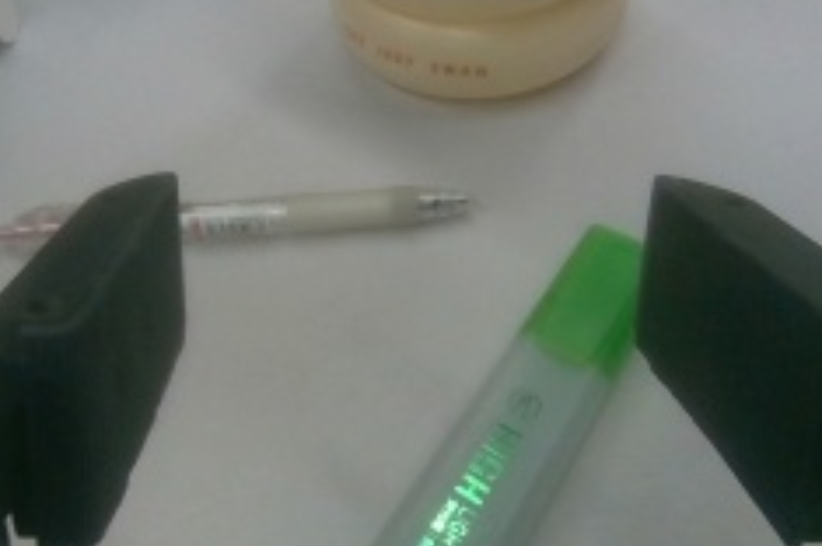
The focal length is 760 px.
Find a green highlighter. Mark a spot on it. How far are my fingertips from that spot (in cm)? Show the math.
Where the fingertips would meet: pixel (401, 230), depth ≈ 11.2 cm
Green highlighter: pixel (508, 435), depth ≈ 16.4 cm
Ahead = object depth − fingertip depth = 16.4 − 11.2 = 5.2 cm
Right of the fingertips ≈ 2.8 cm
Down from the fingertips ≈ 4.8 cm
Total distance = √(ahead² + right² + down²) = √(5.2² + 2.8² + 4.8²) = 7.6 cm
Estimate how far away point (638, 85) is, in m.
0.25
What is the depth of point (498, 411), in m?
0.17
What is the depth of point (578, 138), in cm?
23.8
